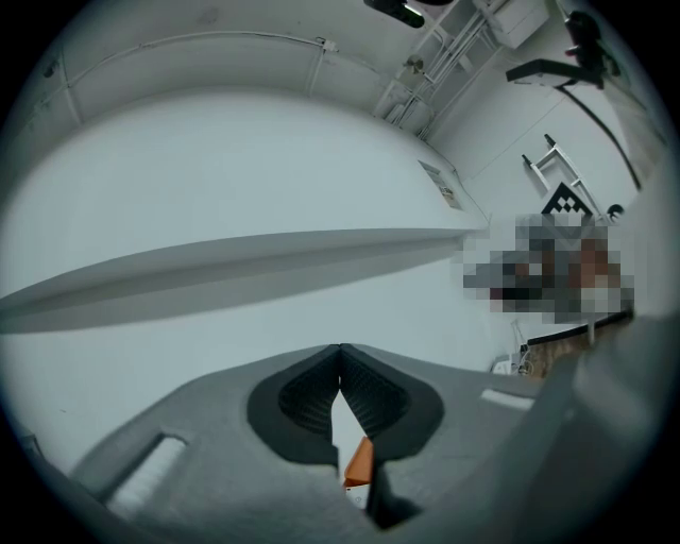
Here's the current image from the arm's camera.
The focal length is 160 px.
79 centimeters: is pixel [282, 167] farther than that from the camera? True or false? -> False
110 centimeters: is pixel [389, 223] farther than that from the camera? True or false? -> False
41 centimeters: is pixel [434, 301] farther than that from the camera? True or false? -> True
